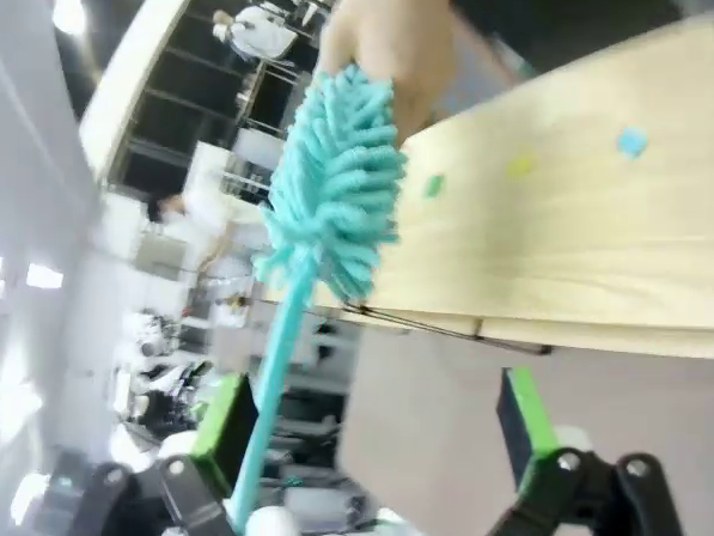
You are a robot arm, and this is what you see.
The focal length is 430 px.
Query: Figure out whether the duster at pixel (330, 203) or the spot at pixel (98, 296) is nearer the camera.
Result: The duster at pixel (330, 203)
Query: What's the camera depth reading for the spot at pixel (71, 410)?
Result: 4.82m
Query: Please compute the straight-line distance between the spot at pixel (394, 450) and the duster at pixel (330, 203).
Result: 0.82m
